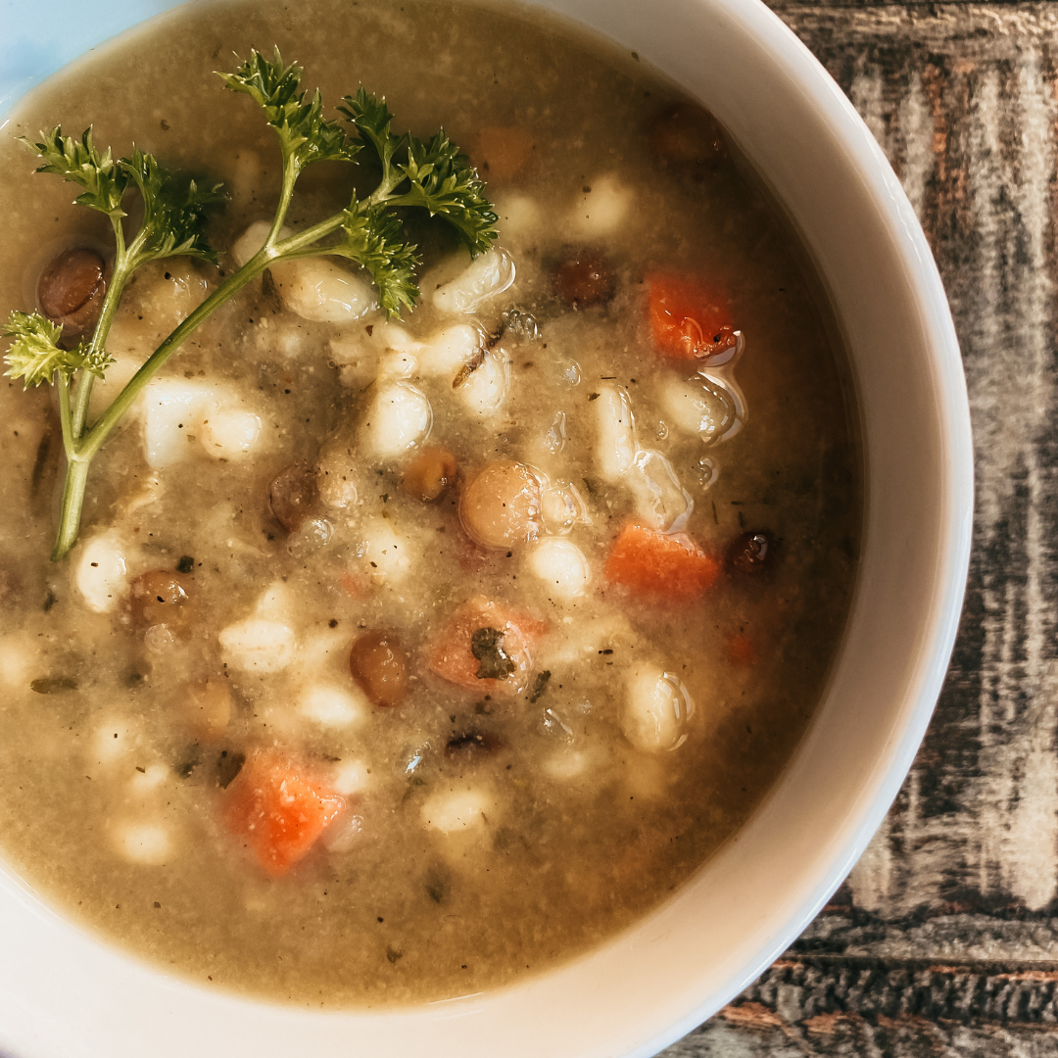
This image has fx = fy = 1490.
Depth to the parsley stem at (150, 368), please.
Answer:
16 cm
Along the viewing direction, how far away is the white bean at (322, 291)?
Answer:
17 cm
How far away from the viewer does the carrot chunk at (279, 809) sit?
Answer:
17 cm
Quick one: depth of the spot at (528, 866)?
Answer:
17 cm
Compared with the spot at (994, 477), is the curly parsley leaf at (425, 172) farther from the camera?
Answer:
no
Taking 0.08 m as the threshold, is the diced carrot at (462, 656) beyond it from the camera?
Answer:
yes
